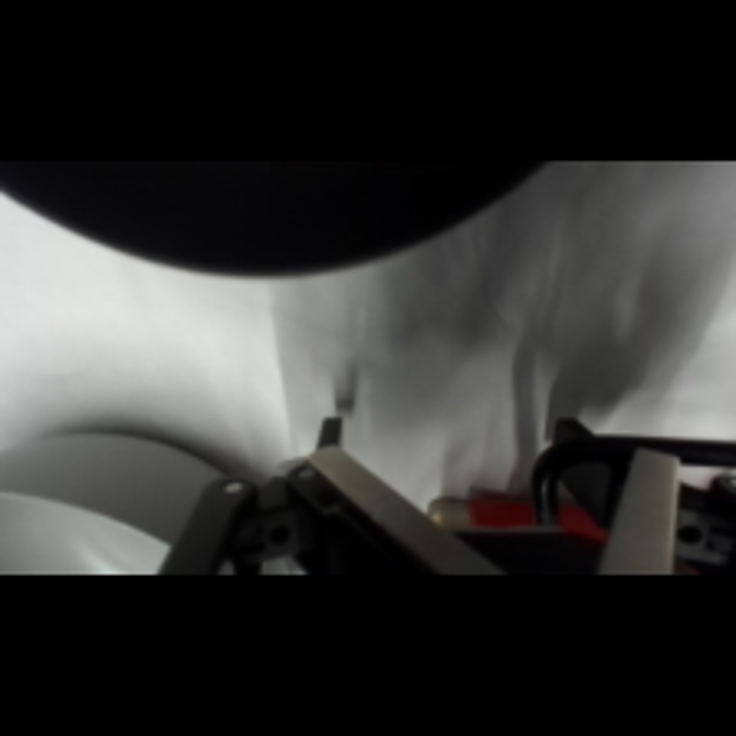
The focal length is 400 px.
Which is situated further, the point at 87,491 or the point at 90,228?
the point at 87,491

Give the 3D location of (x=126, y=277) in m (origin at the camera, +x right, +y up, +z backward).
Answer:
(-0.095, 0.038, -0.156)

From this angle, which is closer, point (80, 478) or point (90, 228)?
point (90, 228)

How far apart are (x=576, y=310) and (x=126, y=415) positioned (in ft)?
0.656

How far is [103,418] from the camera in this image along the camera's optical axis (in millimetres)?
190

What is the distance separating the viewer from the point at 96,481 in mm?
138

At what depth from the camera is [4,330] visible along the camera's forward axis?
0.564 ft

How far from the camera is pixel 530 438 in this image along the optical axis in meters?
0.173

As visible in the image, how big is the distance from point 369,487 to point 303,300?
8.7 centimetres

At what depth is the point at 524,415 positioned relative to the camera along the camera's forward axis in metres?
0.168

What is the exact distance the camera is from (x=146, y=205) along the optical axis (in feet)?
0.305

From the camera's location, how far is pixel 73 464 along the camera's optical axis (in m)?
0.143

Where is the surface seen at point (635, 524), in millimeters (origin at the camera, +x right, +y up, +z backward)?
(54, -31, -80)

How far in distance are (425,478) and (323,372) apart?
0.071 m

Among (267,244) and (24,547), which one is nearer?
(267,244)

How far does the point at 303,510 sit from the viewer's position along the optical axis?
0.331 ft

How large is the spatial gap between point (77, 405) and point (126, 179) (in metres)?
0.136
